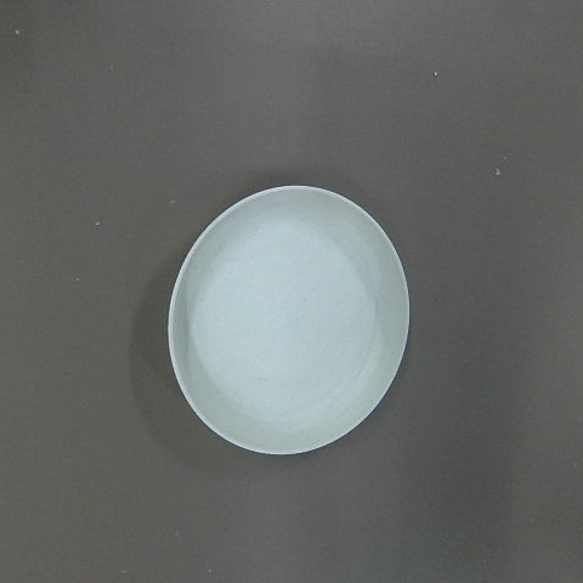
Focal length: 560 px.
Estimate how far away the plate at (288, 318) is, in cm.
42.4
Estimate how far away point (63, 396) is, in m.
0.378
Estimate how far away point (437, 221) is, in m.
0.497
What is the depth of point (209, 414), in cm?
40.3
